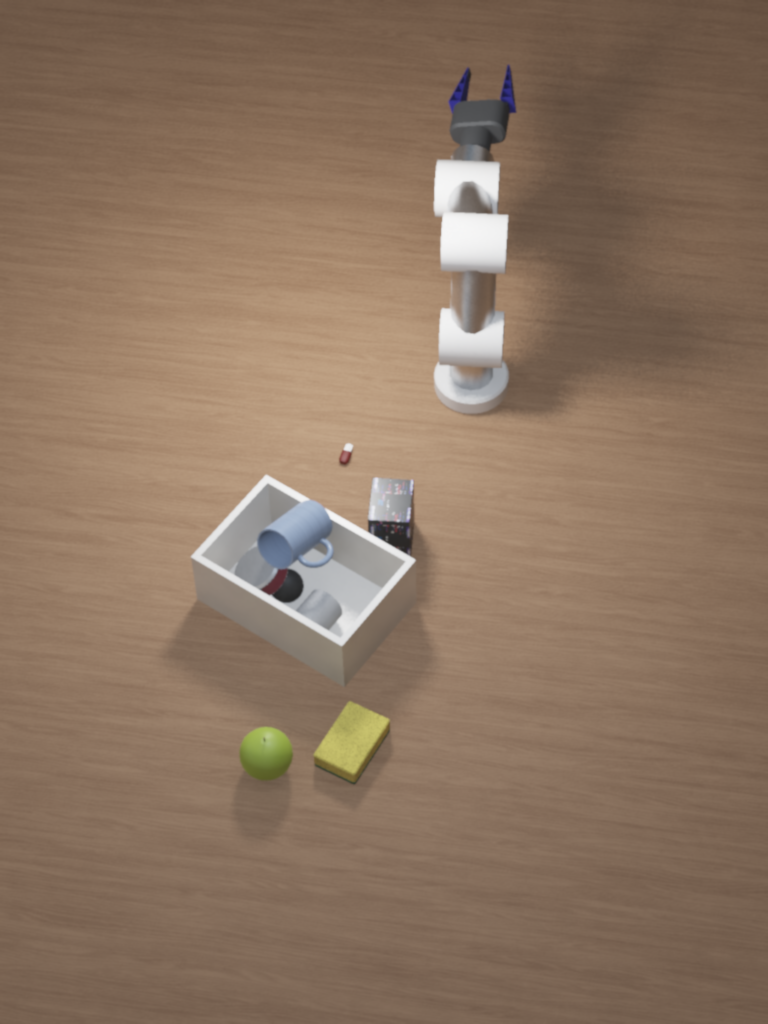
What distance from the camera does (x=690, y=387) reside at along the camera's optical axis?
4404mm

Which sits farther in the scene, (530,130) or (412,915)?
(530,130)

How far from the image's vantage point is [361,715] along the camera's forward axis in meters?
3.985

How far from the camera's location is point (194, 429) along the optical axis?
437.3cm

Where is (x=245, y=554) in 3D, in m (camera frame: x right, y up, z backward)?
(-0.226, -0.069, -4.127)

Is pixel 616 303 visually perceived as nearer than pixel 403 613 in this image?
No

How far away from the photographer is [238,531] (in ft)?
13.603

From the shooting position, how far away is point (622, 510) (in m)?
4.250

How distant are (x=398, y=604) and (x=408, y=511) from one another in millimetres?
154

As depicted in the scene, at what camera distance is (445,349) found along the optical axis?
14.016ft

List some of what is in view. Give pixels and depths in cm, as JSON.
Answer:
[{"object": "box", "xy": [392, 512], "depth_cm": 411.4}, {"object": "ball", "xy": [290, 588], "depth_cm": 410.9}]

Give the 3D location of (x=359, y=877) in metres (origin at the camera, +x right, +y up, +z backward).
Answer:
(-0.037, -0.556, -3.852)

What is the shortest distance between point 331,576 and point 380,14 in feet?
4.423

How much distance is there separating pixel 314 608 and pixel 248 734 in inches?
9.96

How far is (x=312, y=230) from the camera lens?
464.2cm

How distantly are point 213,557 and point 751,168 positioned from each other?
4.384ft

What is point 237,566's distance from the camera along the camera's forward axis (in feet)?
13.525
